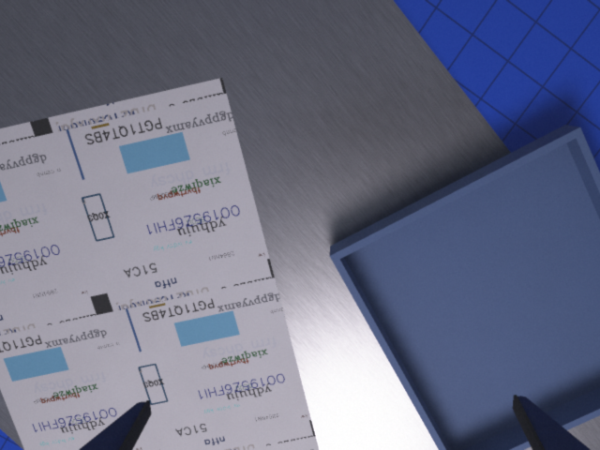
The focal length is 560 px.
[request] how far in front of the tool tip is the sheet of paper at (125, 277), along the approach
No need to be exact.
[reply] 22 centimeters.
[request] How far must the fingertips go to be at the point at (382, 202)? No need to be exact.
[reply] 23 centimeters.
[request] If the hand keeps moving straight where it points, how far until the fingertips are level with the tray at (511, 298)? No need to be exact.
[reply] 22 centimeters.
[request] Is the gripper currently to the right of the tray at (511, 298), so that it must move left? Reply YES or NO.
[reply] NO.
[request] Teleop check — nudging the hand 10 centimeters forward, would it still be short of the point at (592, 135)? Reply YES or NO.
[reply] YES.
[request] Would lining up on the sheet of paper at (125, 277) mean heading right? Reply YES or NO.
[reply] NO.
